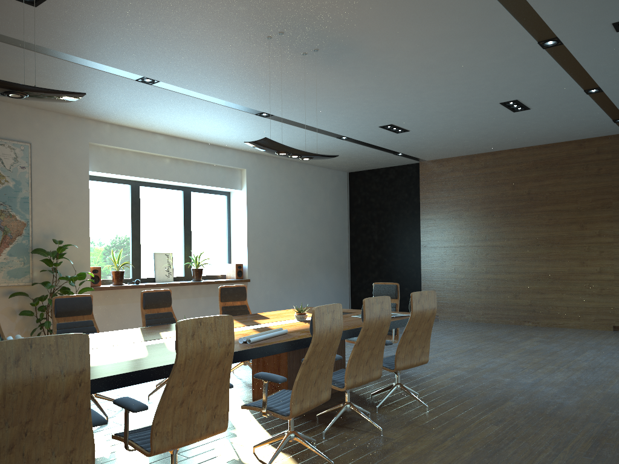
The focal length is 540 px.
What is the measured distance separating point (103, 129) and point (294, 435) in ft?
22.1

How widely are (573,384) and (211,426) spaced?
4511mm

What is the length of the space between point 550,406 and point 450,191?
7.68 meters

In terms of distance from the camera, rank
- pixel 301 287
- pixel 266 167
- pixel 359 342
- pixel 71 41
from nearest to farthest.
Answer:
pixel 359 342, pixel 71 41, pixel 266 167, pixel 301 287

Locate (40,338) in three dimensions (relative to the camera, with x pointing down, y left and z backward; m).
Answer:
(0.35, 1.14, -2.27)

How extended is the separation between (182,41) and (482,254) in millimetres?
8294

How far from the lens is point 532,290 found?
11.1 m

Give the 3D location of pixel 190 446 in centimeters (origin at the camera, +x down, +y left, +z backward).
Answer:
(147, 92, -415)

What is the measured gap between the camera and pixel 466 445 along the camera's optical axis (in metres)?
4.07

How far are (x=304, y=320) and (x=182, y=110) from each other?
4214mm

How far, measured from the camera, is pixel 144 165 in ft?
30.9

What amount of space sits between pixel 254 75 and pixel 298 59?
0.74 m

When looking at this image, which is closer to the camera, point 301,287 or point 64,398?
point 64,398

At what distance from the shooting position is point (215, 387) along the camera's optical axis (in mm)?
3127

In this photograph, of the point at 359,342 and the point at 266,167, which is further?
the point at 266,167

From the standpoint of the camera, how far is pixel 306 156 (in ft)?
18.6

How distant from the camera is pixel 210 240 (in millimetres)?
11058

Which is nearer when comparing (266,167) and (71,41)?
(71,41)

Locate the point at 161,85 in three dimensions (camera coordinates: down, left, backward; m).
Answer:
(-2.22, 1.92, -6.93)

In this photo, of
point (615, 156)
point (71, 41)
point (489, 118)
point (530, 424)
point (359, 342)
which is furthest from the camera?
point (615, 156)

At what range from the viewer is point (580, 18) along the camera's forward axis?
5.15m

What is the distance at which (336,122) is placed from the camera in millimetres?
8901

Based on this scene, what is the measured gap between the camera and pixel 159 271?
395 inches
